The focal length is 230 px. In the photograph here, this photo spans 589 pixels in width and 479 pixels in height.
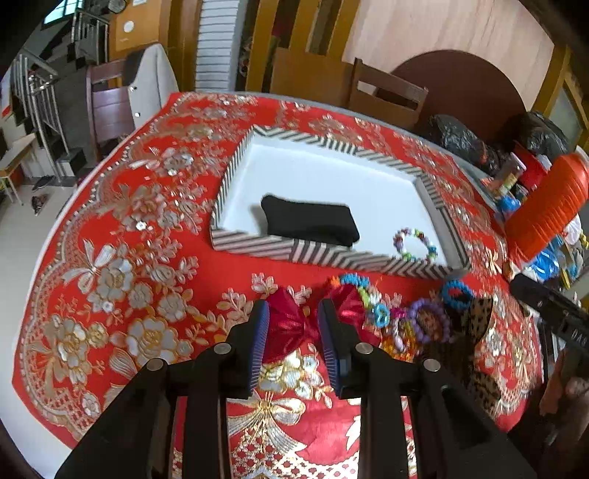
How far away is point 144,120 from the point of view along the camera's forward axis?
2.214ft

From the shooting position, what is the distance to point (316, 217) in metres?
0.236

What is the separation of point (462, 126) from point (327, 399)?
1131mm

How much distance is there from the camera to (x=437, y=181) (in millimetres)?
444

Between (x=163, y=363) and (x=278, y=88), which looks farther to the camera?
(x=278, y=88)

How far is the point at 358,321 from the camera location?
0.184 metres

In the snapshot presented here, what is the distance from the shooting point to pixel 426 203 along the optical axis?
0.355m

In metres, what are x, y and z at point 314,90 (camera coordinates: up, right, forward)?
(0.720, 0.091, 0.858)

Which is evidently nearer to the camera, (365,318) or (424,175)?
(365,318)

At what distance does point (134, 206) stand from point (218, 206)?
0.132 meters

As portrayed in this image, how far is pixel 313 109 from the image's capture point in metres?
0.510

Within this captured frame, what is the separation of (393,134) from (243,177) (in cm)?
48.8

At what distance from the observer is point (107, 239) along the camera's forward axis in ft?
0.656

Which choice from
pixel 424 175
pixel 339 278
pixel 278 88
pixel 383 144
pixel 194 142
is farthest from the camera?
pixel 278 88

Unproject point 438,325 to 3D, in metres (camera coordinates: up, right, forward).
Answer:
(-0.094, 0.173, 0.223)

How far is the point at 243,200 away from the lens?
10.69 inches

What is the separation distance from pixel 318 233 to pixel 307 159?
173mm

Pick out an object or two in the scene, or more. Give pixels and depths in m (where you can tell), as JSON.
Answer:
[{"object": "blue bead bracelet", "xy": [457, 293]}, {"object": "purple bead bracelet", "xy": [429, 324]}, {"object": "striped tray", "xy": [324, 254], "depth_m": 0.217}, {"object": "red bow", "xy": [290, 324], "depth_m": 0.178}, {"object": "multicoloured bead bracelet", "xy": [415, 244]}, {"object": "colourful charm bracelet", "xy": [368, 294]}]
